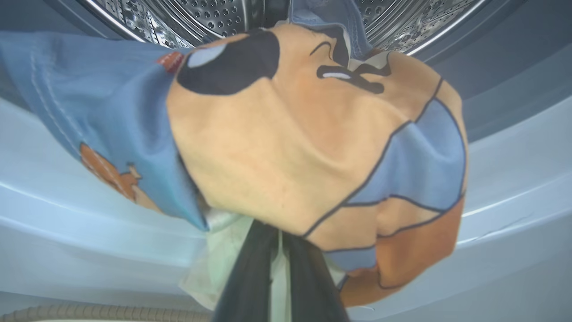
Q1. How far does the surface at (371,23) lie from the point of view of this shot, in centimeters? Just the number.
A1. 34.1

